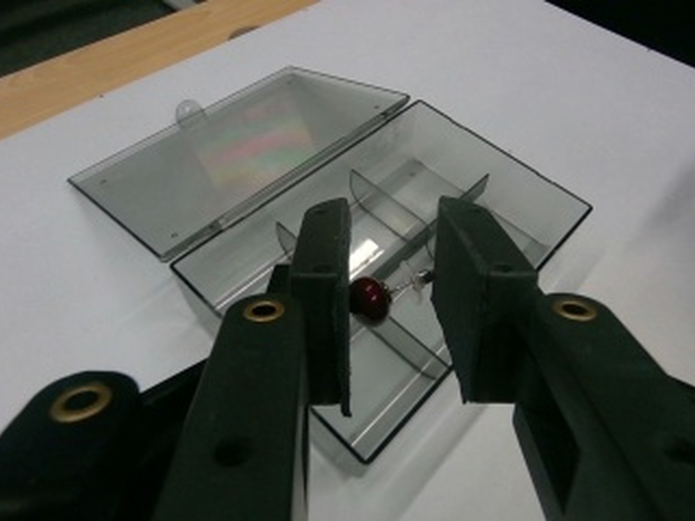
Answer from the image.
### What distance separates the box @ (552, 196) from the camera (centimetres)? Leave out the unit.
26.1

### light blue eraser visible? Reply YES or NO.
NO.

